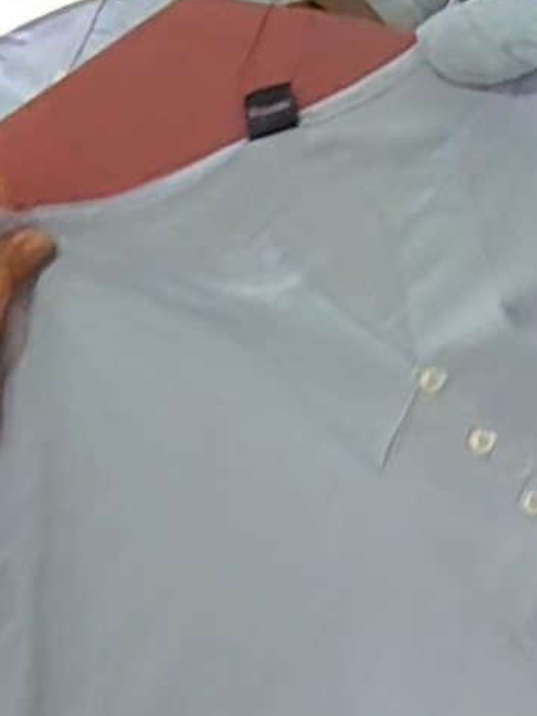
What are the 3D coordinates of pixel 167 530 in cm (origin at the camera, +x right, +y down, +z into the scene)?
(-4.0, 6.8, 40.7)

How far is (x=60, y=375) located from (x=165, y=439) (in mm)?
52

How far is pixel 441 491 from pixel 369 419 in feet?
0.13

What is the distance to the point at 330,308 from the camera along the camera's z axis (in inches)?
17.03

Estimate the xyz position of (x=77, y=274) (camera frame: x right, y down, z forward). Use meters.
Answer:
(-0.081, -0.036, 0.439)

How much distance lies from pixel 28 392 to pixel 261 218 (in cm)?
12.4

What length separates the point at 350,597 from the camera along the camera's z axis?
398 mm

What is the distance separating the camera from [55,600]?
401 mm

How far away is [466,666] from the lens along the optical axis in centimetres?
38.5

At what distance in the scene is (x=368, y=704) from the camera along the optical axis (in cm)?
38.7

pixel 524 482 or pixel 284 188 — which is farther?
pixel 284 188

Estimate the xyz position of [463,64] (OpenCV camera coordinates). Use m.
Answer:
(0.088, -0.133, 0.451)

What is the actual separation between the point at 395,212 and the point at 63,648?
22.7 centimetres

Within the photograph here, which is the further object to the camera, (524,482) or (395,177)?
(395,177)

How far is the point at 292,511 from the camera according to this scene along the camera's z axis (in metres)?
0.41

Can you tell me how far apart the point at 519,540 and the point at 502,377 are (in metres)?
0.07

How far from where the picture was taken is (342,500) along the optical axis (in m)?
0.41

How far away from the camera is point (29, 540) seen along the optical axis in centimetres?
40.7

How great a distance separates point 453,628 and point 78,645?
14.4 cm

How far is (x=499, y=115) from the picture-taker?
0.46 meters
